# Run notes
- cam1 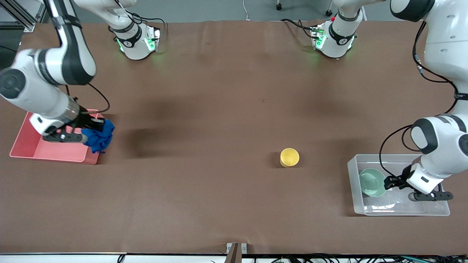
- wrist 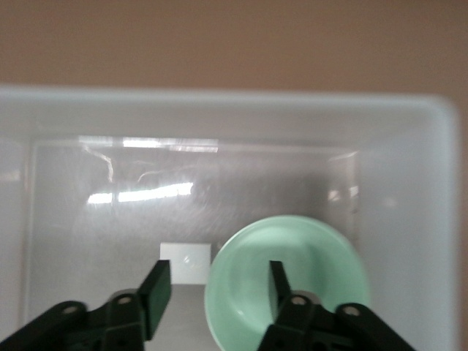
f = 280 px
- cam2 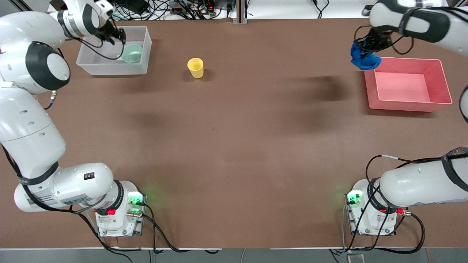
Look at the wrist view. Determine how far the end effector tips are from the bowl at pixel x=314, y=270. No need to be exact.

12 cm.

